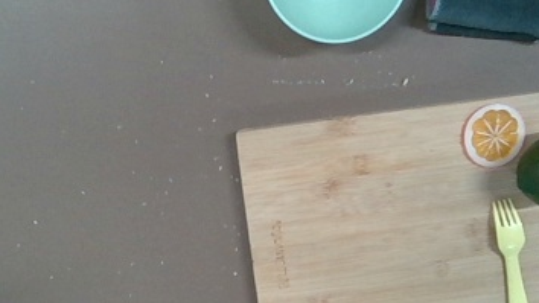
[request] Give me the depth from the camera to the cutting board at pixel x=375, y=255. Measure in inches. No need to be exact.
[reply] 22 inches
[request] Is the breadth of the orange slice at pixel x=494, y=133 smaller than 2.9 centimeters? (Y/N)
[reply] N
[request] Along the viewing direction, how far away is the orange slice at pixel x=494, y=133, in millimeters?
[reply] 533 millimeters
